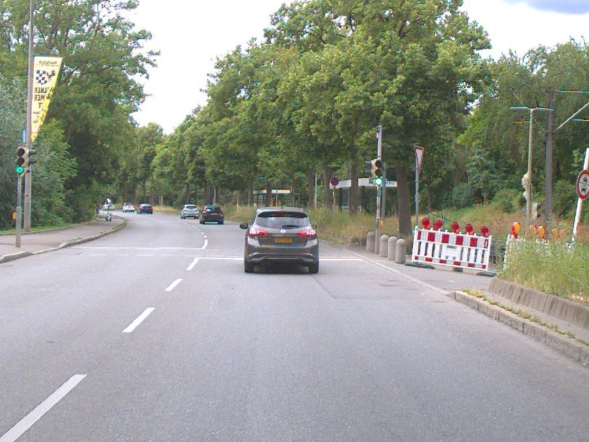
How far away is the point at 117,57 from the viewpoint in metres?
61.8

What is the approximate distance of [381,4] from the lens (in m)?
37.4

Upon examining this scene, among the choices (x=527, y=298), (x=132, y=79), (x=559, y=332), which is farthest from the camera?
(x=132, y=79)

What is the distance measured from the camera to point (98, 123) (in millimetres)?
60393

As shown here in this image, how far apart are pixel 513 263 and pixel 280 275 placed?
23.2 ft

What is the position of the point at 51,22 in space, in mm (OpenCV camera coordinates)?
(-15495, -12111, 62621)

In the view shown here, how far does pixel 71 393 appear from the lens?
26.8 ft

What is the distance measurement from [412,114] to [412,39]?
3.89 meters

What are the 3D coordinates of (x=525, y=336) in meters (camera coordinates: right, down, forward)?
(2.80, 1.34, 11.83)

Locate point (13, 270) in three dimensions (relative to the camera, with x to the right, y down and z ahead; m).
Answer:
(-6.42, 1.08, 22.53)

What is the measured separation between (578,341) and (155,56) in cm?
5603

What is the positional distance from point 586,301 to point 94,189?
6318 cm

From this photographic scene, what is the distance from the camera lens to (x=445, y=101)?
114ft

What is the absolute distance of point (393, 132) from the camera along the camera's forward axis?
37.6m

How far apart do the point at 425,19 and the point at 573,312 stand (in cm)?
2530

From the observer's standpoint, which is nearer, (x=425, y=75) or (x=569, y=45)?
(x=425, y=75)

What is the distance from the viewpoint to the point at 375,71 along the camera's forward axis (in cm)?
3468

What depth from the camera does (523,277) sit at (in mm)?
15131

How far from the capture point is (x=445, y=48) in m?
34.5

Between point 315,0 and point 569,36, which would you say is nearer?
point 315,0

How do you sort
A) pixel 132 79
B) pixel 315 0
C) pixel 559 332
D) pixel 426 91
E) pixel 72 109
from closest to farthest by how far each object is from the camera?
pixel 559 332, pixel 426 91, pixel 315 0, pixel 72 109, pixel 132 79

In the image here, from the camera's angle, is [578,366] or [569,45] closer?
[578,366]

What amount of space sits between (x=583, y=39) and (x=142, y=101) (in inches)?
1161
